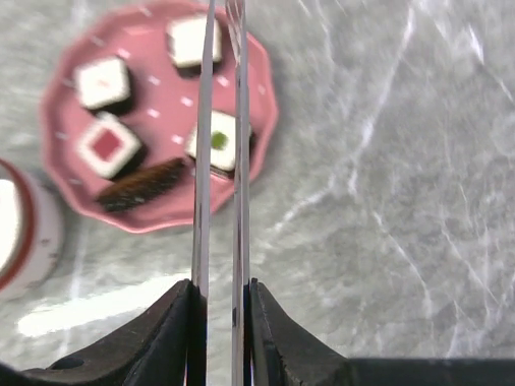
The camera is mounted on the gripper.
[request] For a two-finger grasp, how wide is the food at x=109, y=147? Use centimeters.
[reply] Something like 4.7 cm.
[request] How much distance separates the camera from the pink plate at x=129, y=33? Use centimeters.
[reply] I'd estimate 34.2 cm.
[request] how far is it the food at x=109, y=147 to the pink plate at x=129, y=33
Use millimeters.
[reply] They're about 114 mm apart.
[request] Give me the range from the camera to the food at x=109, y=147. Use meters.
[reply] 0.306 m or so.
